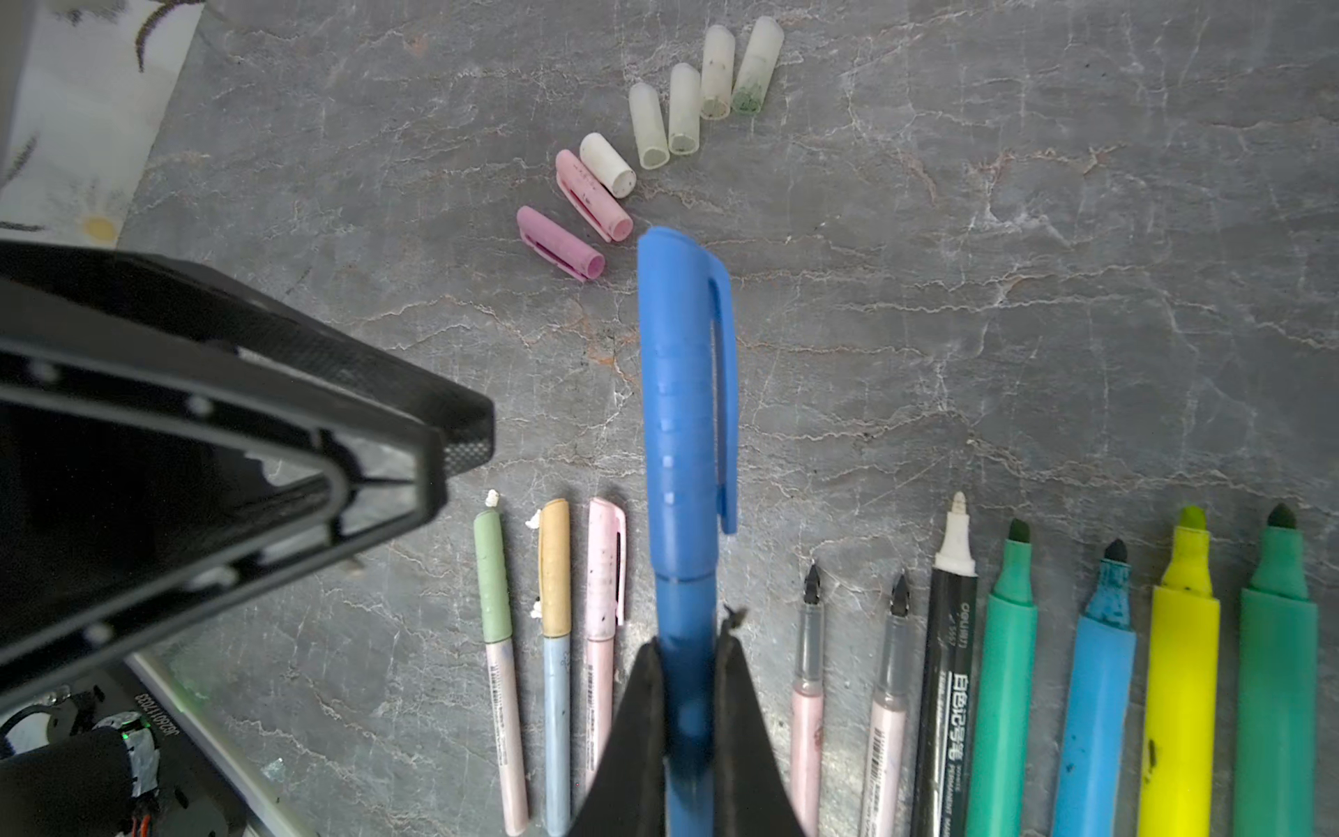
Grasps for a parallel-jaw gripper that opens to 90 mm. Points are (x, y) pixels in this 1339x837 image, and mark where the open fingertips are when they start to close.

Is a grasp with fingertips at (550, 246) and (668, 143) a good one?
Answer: No

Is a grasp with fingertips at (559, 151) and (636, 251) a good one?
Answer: Yes

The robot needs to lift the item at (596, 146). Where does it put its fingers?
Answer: [[551, 160], [643, 245]]

